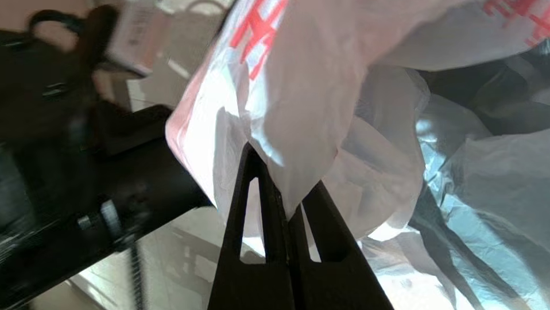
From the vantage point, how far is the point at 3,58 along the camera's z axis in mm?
122

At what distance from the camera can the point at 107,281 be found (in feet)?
3.496

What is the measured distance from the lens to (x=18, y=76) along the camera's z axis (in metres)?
0.121

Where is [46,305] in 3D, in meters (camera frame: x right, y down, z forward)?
(-0.747, 0.492, 1.141)

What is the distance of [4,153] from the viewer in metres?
0.108

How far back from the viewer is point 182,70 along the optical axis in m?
0.612

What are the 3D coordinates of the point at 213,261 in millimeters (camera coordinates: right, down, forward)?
(-136, 232, 798)

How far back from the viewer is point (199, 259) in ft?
2.669

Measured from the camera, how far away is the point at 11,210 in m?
0.129

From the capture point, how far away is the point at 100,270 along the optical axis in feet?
3.485

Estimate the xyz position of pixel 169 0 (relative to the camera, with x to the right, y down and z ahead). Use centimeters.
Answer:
(-16.4, -23.9, 56.7)

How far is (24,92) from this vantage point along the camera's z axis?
11.9 cm
